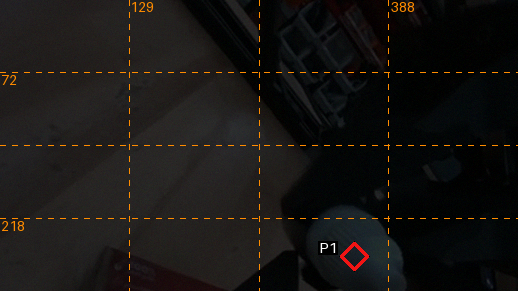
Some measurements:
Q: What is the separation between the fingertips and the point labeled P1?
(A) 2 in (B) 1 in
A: B
